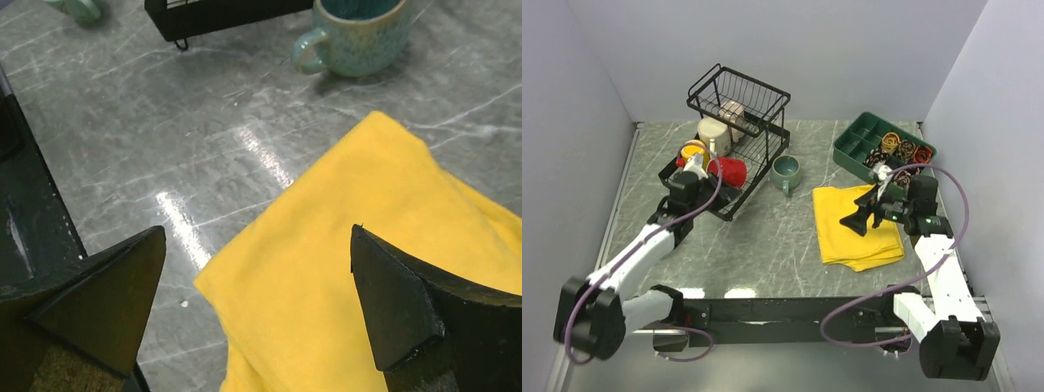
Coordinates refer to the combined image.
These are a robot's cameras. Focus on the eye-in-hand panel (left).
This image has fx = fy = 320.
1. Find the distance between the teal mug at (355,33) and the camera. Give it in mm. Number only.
312
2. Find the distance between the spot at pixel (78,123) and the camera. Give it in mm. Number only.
458
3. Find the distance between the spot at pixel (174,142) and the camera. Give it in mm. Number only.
408
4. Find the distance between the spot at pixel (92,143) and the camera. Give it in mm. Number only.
439
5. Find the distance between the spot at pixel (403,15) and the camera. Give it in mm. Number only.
310
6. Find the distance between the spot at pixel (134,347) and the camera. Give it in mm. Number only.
116
